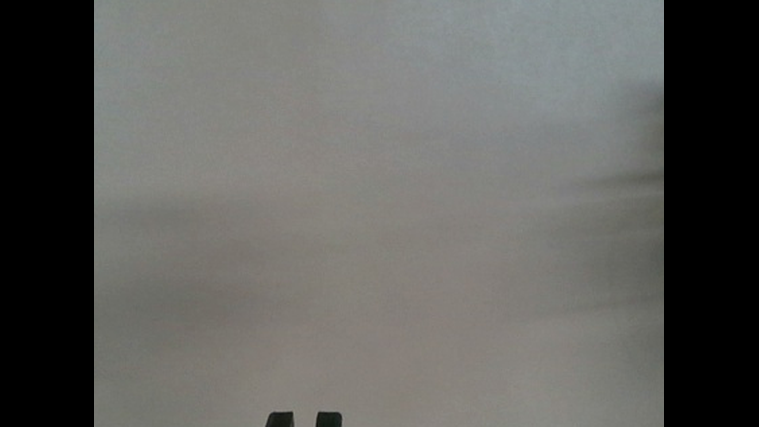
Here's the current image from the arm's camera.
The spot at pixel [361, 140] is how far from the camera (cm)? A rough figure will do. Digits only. 52
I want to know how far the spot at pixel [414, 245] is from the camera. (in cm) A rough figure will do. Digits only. 55
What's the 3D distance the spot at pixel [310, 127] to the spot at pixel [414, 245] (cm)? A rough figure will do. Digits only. 16
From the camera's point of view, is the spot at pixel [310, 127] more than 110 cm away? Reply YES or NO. NO
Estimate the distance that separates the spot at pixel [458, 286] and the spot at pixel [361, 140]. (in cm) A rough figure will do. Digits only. 19
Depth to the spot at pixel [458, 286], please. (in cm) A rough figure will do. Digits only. 57
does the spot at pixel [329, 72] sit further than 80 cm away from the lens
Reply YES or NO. NO
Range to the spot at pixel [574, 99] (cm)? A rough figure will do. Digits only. 54
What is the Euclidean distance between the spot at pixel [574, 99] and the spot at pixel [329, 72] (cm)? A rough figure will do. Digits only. 24
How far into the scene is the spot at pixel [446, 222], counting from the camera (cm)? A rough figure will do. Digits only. 55
